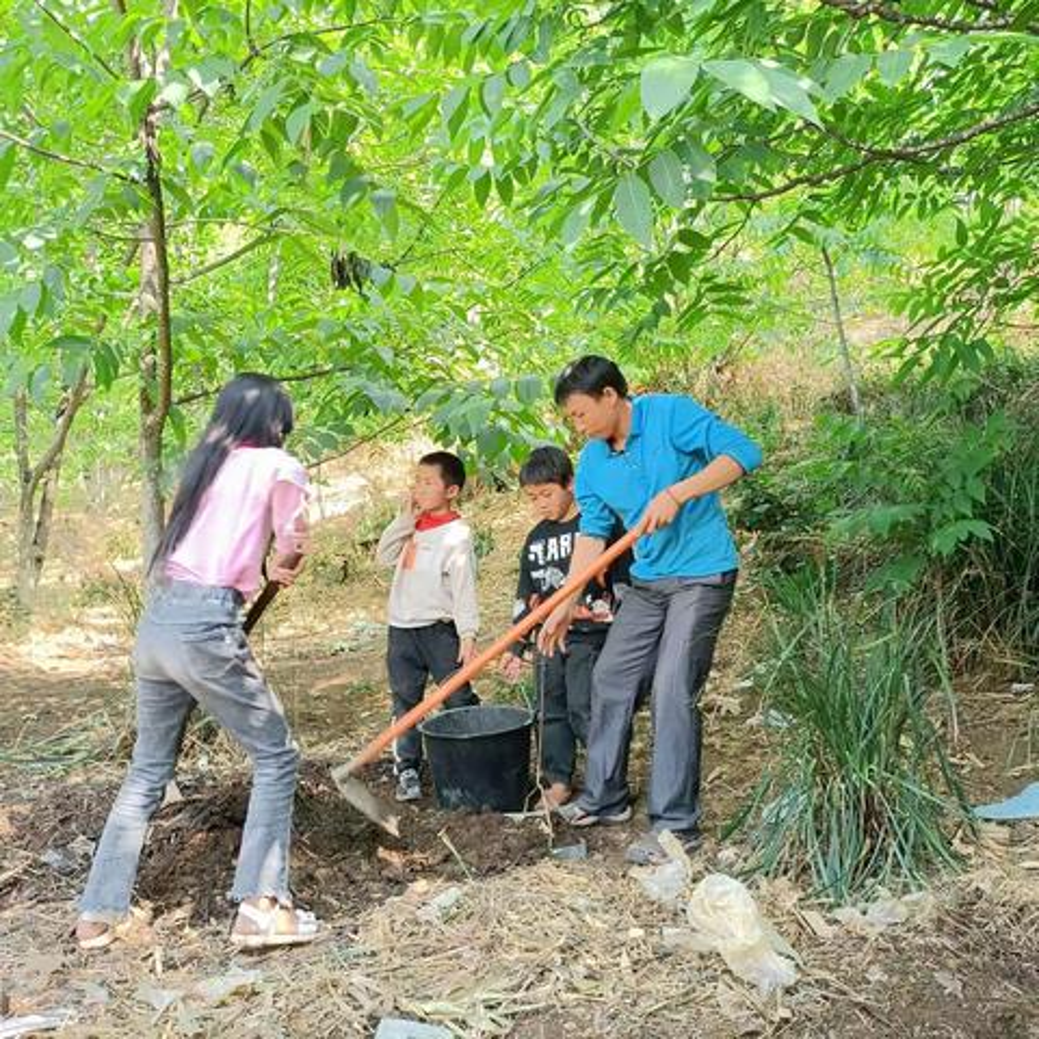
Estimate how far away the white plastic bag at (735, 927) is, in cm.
280.5
